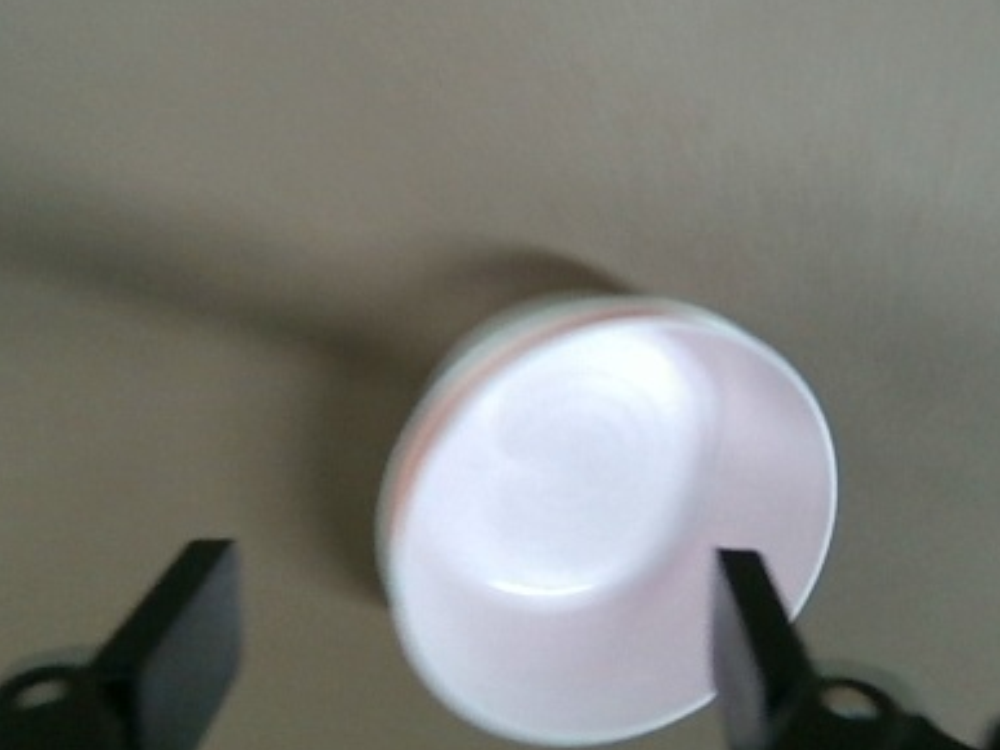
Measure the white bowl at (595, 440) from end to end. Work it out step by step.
Actual span ≈ 10.9 cm
Endpoints: (607, 298), (607, 740)
Span in the image = 740 − 298 = 442 px
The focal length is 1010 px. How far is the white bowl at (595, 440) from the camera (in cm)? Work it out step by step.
Distance = focal length × actual span ÷ span in the image = 1010 × 10.9 ÷ 442 = 24.9 cm
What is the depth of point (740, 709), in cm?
13.5
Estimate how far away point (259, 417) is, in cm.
26.6
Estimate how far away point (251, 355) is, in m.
0.26
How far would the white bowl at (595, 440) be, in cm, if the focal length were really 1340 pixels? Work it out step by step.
Distance = focal length × actual span ÷ span in the image = 1340 × 10.9 ÷ 442 = 33.0 cm
